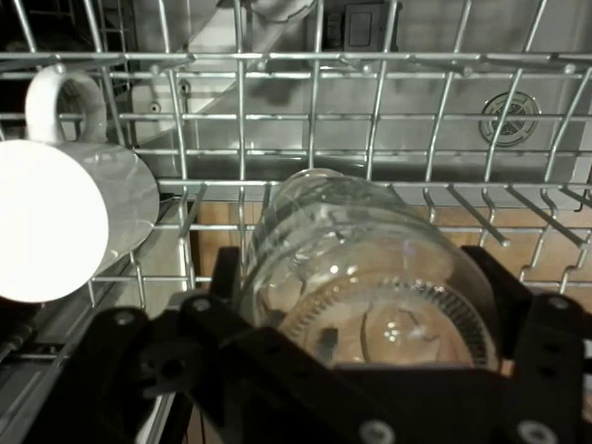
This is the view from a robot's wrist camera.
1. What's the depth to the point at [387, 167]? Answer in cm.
32.6
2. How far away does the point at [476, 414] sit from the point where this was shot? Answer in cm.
8.6
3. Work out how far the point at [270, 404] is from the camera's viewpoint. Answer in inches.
3.3
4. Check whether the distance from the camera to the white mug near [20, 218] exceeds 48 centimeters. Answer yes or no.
No.
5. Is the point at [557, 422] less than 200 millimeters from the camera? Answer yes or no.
Yes.
